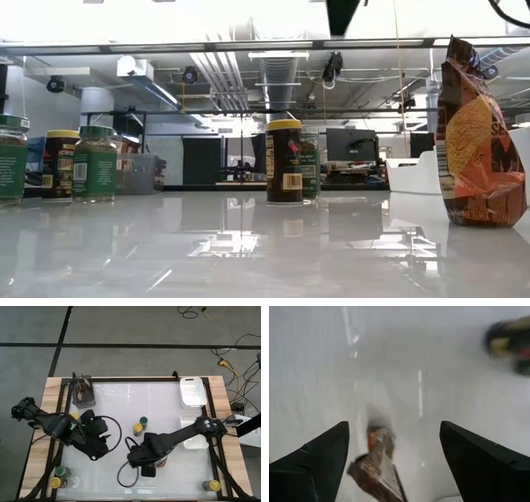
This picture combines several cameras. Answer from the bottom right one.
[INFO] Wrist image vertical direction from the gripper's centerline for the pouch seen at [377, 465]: down
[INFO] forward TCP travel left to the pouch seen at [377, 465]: 71 mm
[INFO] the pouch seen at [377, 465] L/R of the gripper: left
